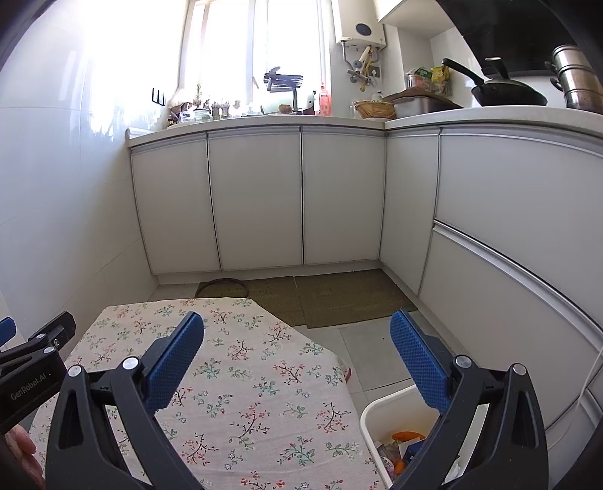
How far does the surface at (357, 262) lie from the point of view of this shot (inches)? About 46.8 in.
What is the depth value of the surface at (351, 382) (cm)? About 59.4 cm.
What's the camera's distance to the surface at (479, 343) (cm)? About 47.2 cm.
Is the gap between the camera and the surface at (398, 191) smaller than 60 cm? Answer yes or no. No.
